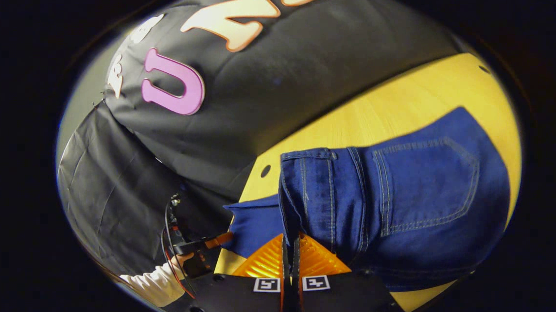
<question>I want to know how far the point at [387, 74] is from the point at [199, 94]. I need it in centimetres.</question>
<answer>54.7 cm</answer>
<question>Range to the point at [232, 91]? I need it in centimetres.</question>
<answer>40.7 cm</answer>
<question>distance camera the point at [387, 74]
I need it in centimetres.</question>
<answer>28.5 cm</answer>
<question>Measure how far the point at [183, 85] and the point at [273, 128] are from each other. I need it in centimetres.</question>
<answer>35.3 cm</answer>
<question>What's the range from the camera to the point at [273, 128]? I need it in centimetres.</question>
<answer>51.1 cm</answer>
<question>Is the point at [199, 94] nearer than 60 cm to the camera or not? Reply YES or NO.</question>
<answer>YES</answer>
